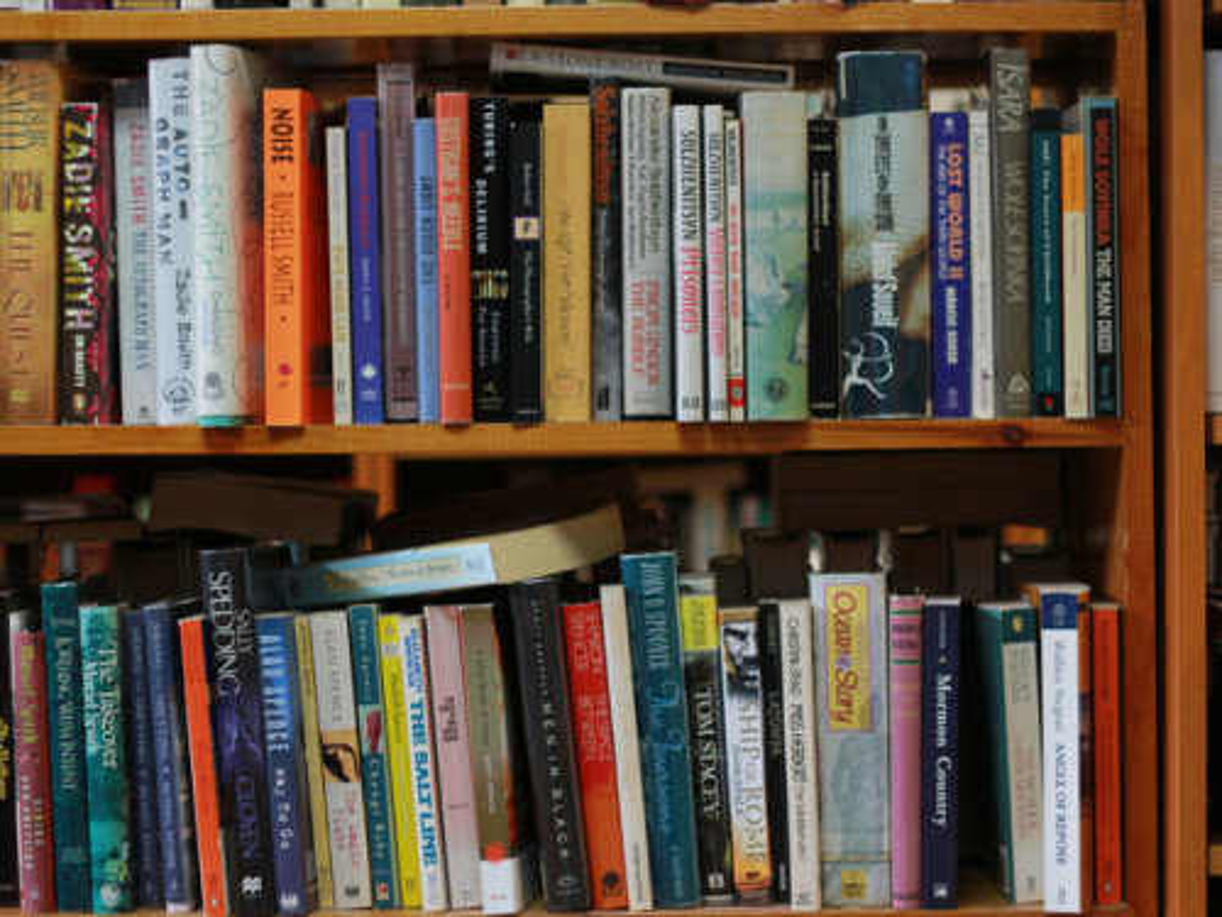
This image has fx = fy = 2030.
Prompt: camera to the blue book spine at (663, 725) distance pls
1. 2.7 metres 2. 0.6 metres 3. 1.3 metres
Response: 3

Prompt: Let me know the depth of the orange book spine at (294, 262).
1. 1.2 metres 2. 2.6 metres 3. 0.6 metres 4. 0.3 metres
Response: 1

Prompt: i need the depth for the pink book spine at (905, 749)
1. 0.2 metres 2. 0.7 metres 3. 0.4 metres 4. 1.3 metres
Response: 4

